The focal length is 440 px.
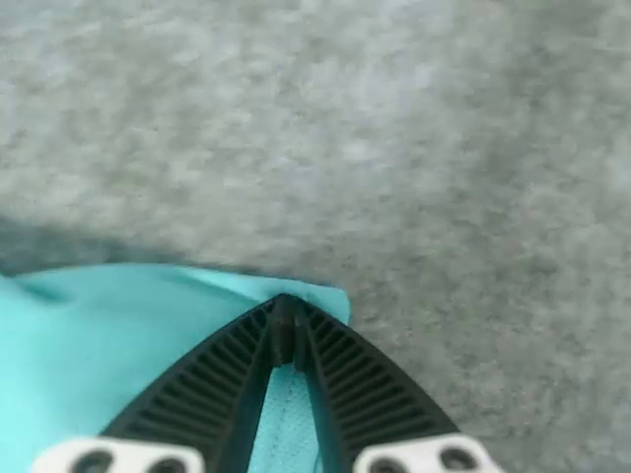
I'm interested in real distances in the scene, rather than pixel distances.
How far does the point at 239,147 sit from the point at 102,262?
1.88 inches

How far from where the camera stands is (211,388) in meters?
0.09

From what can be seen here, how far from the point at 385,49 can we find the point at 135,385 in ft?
0.36

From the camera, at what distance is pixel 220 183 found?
120 millimetres

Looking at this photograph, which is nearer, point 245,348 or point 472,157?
point 245,348

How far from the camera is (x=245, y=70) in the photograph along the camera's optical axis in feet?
0.38

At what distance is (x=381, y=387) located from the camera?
0.307 feet

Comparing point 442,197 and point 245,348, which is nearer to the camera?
point 245,348

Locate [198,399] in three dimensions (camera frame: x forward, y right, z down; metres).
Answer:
(0.088, -0.025, 0.032)

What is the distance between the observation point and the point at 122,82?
0.11m

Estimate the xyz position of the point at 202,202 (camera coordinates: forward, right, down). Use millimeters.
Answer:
(120, -33, -9)

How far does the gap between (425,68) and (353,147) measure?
0.03 metres

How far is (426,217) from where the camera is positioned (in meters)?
0.13

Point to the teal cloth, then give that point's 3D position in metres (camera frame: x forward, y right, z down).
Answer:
(119, 336), at (0.114, -0.052, 0.025)

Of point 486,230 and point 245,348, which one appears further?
point 486,230

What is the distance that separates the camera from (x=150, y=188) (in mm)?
118

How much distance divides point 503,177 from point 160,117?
96 mm

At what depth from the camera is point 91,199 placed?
0.12 meters
